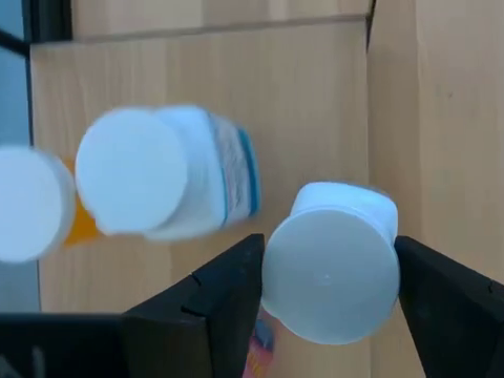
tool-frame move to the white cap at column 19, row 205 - 4.7 in to the left; 0.2 in up; 1.0 in forward
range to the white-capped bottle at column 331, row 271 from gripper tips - 0.6 in
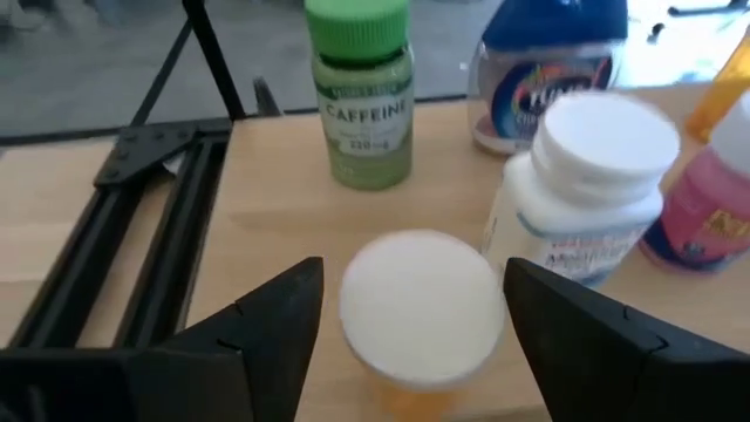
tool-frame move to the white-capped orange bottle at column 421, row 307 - 0.1 in to the right; 0.1 in down; 0.4 in back
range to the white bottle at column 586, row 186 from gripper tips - 2.3 in
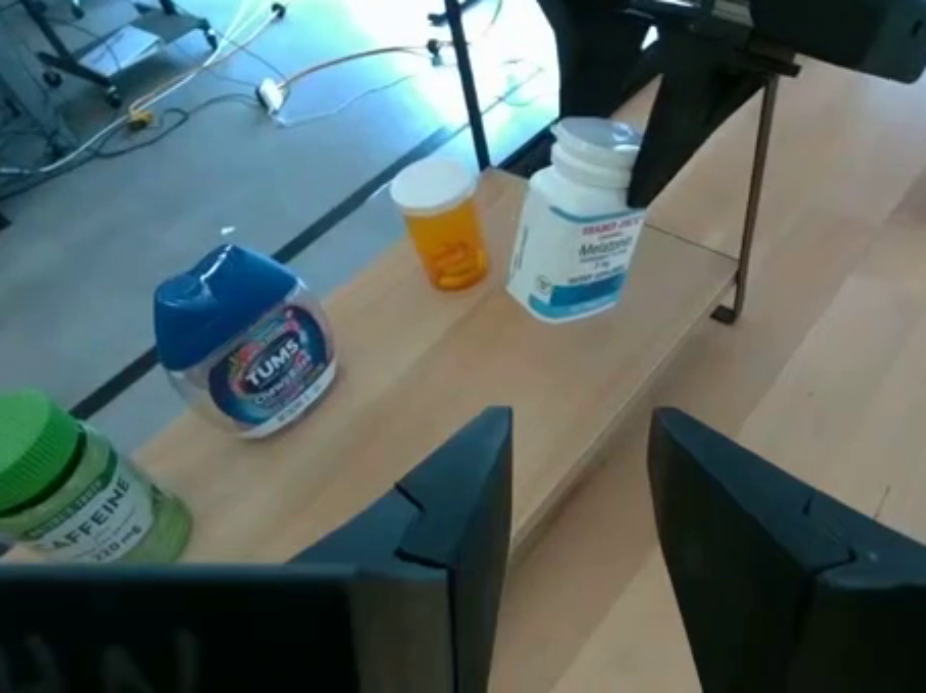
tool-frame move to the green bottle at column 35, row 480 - 6.9 in to the left; 2.7 in down; 3.7 in forward
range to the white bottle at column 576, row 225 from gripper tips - 7.0 in
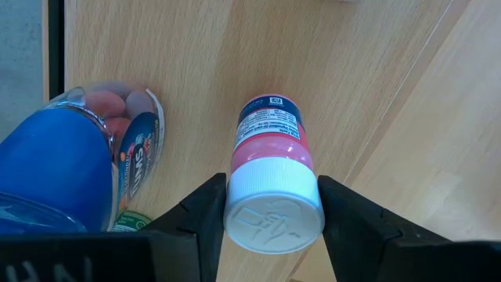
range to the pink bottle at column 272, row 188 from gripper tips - 1.0 in
